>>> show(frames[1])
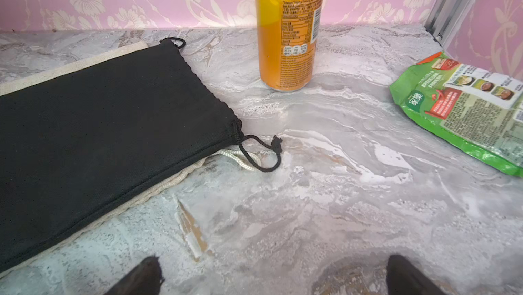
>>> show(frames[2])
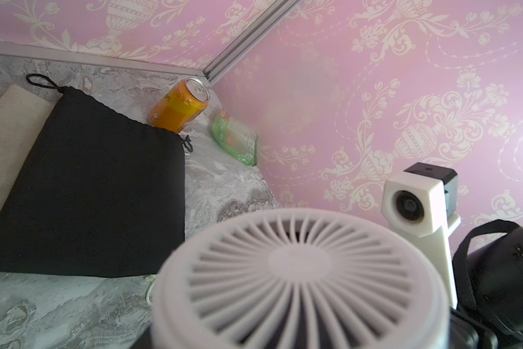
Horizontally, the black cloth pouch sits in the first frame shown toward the left.
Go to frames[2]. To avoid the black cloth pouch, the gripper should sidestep right.
